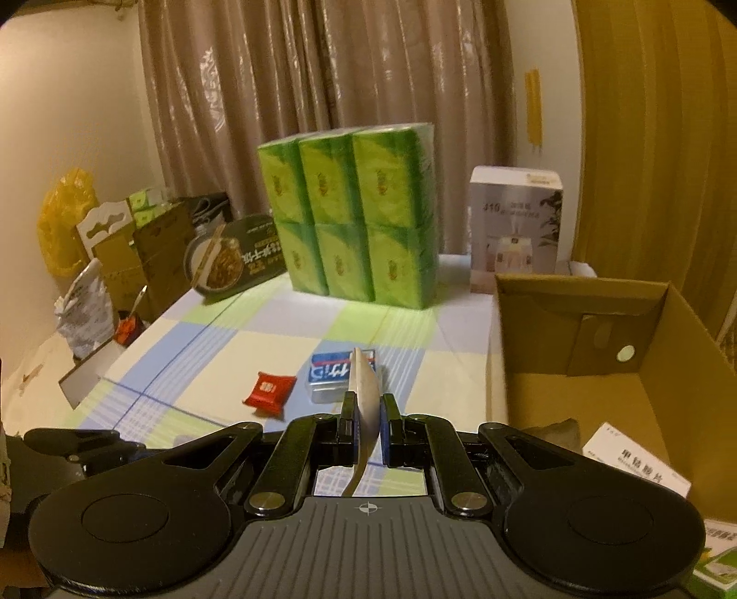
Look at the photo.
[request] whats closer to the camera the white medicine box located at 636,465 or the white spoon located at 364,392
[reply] white spoon
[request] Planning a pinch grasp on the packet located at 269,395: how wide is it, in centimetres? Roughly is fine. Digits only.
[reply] 4
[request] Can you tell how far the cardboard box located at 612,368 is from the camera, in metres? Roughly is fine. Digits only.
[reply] 0.33
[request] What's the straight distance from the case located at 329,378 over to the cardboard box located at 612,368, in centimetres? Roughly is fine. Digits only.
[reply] 33
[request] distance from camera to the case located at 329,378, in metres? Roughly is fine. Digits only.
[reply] 0.37
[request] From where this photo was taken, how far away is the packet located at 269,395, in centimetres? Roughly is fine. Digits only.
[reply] 37
